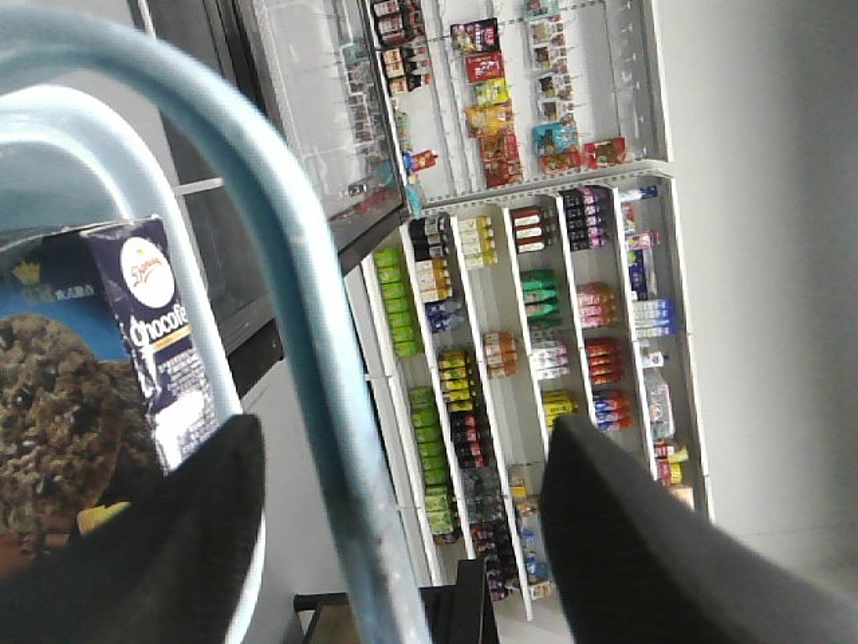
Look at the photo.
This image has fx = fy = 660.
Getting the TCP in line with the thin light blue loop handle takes 68 mm to the left and 70 mm up.
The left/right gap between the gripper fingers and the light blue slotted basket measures 118 mm to the left.
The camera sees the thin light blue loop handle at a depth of 125 mm.
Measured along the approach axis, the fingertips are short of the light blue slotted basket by 138 mm.
